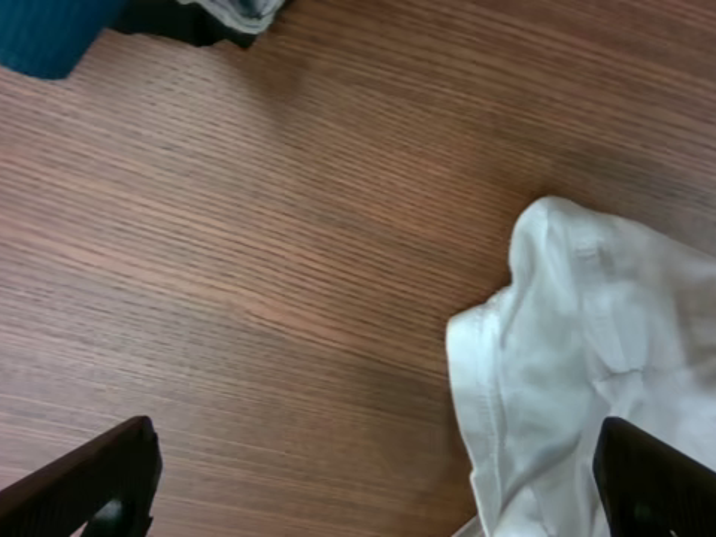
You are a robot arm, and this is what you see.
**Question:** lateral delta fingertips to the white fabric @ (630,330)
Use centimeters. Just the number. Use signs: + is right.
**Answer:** 8.6

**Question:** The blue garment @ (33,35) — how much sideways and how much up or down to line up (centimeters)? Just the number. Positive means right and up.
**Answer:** [-5.7, 7.2]

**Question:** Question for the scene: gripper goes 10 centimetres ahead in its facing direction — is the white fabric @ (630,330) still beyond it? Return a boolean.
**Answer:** false

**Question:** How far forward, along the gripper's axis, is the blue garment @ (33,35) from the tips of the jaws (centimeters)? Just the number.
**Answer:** 1.9

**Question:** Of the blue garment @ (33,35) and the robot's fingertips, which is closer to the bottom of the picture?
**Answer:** the robot's fingertips

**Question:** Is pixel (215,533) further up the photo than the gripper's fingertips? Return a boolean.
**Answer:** false

